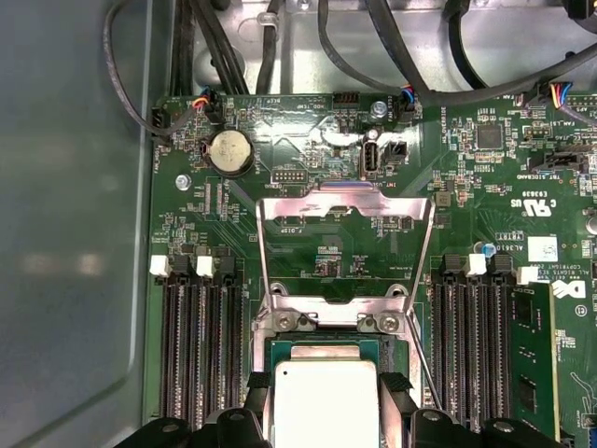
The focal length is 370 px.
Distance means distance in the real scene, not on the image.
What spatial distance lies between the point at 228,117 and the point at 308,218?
0.211 ft

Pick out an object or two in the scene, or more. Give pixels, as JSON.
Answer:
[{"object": "cpu cover", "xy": [344, 203]}]

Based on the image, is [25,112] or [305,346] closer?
[25,112]

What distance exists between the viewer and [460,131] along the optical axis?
0.572ft

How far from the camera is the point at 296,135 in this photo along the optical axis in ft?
0.586

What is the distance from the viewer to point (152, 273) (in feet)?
0.574

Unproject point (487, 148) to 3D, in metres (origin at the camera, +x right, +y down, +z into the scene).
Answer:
(0.090, -0.038, 0.173)

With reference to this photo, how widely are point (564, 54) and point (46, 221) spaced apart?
0.806 feet

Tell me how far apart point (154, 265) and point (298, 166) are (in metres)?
0.079

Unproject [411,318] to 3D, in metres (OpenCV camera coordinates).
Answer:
(0.051, 0.040, 0.164)

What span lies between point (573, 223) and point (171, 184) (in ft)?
0.622

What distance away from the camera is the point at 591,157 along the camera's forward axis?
6.69 inches

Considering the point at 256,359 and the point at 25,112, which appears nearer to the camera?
the point at 25,112

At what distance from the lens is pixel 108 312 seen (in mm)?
150

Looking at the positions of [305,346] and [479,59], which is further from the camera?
[479,59]

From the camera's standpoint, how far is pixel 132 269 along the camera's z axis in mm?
169

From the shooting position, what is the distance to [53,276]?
11.9 cm

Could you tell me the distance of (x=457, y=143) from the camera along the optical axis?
0.571ft
